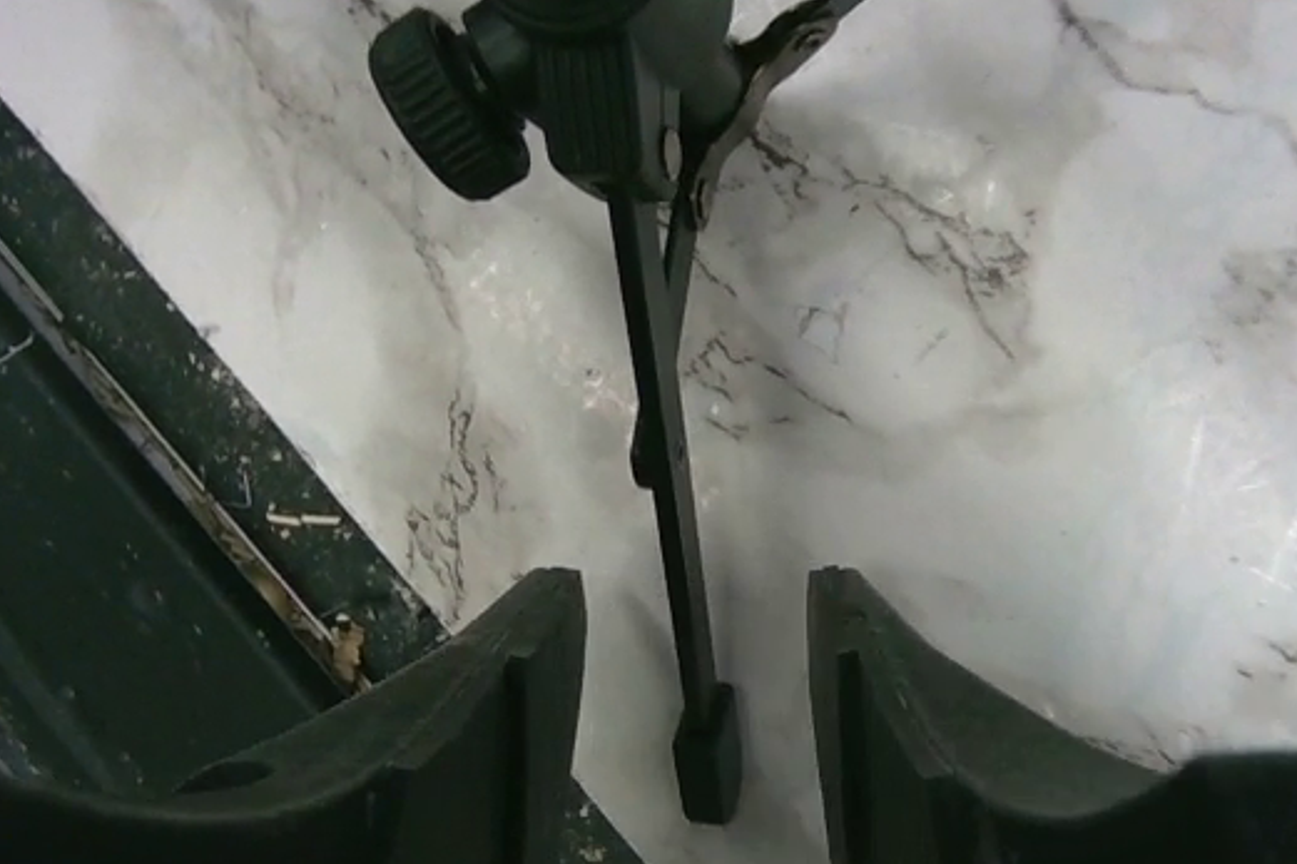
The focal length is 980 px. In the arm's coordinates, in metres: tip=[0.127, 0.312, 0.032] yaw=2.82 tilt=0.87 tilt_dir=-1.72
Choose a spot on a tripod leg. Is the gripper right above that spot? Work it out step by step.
Tripod leg: at (668, 511)
Spot straight below the gripper: (696, 595)
Gap right in the picture ≈ 0.000 m
Gap up in the picture ≈ 0.014 m
Picture right, in the arm's axes = (cos(yaw), sin(yaw)) = (cos(2.82), sin(2.82)) = (-0.949, 0.316)
Picture up, in the arm's axes = (-sin(yaw), cos(yaw)) = (-0.316, -0.949)
Move = gap right × picture right + gap up × picture up = 0.000 × (-0.949, 0.316) + 0.014 × (-0.316, -0.949) = (-0.004, -0.013) m
Target = tip + move = (0.127, 0.312) + (-0.004, -0.013) = (0.123, 0.299) m
Distance to move = √((-0.004)² + (-0.013)²) = 0.014 m
Lined up (within 0.02 m)? 0.014 < 0.02, so yes
